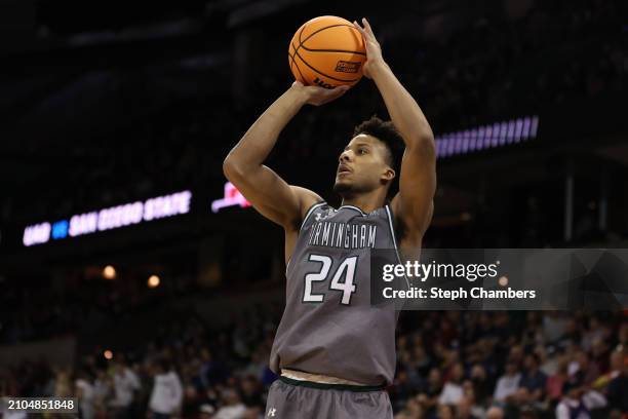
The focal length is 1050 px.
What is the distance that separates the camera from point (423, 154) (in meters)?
4.21

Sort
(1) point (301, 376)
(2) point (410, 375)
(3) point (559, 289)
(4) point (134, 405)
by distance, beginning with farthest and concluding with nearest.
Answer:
(4) point (134, 405), (2) point (410, 375), (3) point (559, 289), (1) point (301, 376)

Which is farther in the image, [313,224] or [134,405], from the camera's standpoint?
[134,405]

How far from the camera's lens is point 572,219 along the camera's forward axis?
18.5m

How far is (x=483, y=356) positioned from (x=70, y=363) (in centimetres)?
1205

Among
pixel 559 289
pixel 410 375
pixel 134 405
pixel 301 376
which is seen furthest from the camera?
pixel 134 405

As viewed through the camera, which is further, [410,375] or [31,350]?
[31,350]

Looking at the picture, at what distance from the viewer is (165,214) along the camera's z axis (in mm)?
20875

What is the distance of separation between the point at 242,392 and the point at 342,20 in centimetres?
969

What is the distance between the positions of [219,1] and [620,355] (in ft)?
54.2

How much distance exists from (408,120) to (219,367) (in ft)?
40.4

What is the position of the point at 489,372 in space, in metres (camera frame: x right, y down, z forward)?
(2.03, 1.88, 12.06)

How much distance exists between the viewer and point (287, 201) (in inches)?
178

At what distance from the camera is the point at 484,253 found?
1337 centimetres

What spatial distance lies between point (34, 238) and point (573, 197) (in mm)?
11893

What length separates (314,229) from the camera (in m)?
4.45

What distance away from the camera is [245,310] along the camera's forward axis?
69.3 ft

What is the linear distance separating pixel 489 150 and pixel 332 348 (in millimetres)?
12907

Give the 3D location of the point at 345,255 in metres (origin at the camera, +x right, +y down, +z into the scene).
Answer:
(0.13, 0.19, 4.35)

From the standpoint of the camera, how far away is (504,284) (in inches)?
334

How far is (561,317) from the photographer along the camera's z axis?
1316 centimetres

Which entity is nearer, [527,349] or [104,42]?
[527,349]

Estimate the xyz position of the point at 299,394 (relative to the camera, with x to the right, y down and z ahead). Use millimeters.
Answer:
(-60, 751, 4238)
